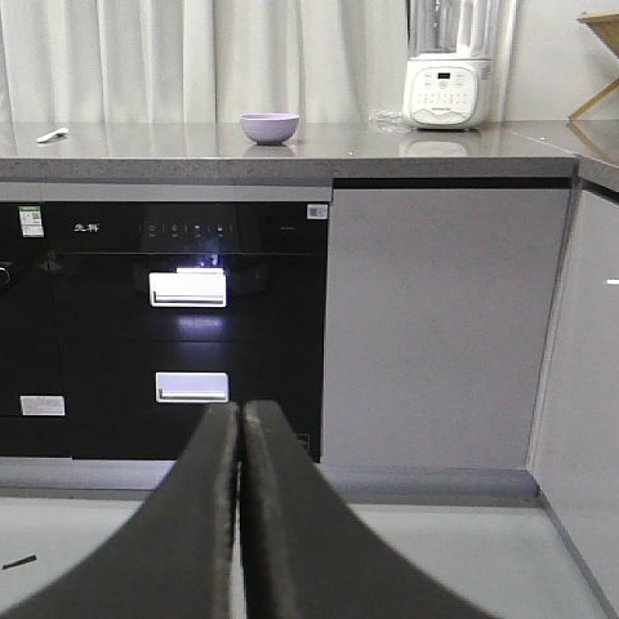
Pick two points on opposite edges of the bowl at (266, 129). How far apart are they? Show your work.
Real span ≈ 11.4 cm
Edge pixels: (243, 129), (295, 129)
Apparent span = 295 - 243 = 52 px
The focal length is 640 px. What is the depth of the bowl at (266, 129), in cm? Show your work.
Depth = focal length · real span / apparent span = 640 · 11.4 / 52 = 140.3 cm
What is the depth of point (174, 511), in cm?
7.9
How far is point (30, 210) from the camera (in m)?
1.304
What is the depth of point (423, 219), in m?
1.262
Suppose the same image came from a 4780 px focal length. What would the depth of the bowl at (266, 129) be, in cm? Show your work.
Depth = focal length · real span / apparent span = 4780 · 11.4 / 52 = 1047.9 cm
